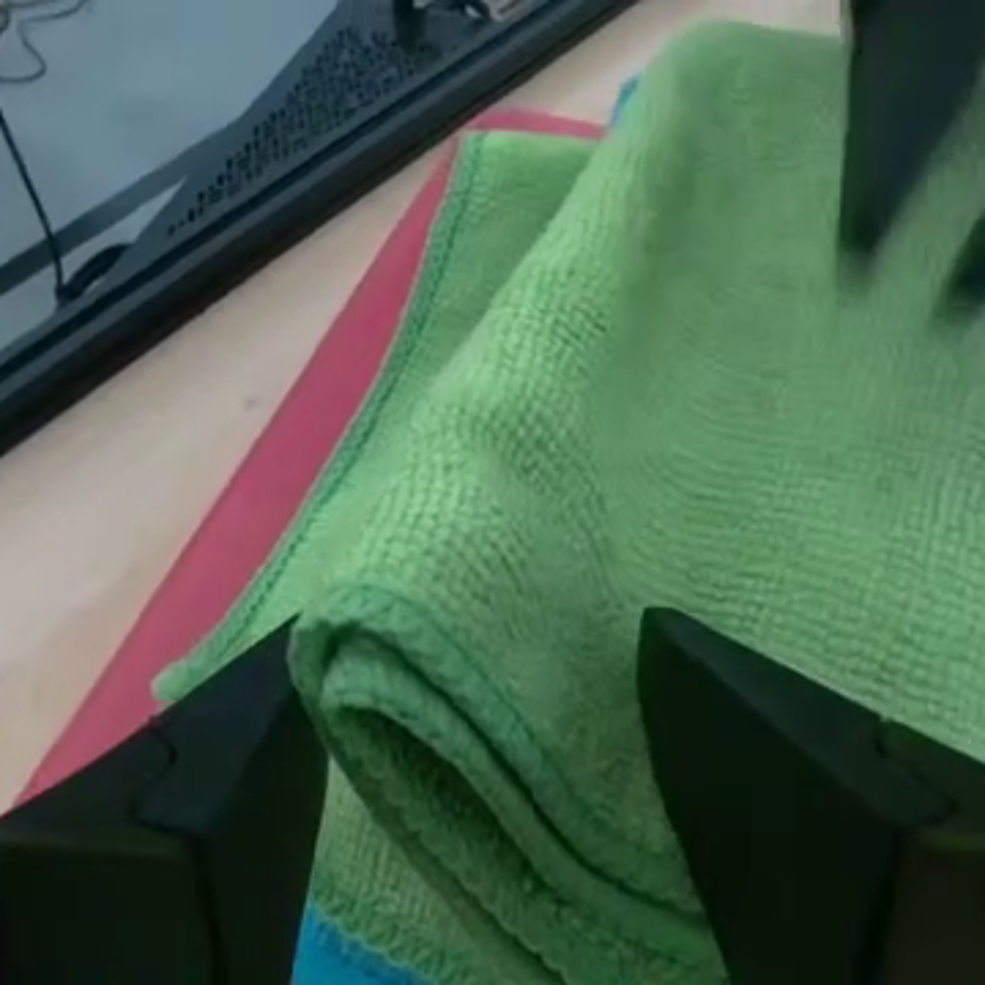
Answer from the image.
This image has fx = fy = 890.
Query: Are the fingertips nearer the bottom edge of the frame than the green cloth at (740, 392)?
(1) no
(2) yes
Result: (2) yes
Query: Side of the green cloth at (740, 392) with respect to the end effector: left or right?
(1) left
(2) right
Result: (2) right
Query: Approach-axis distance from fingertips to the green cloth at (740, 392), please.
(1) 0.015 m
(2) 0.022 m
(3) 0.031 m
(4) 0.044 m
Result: (4) 0.044 m
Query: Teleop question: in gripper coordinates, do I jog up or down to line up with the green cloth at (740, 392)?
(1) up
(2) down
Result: (1) up
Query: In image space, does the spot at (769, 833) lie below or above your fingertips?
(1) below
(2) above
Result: (1) below
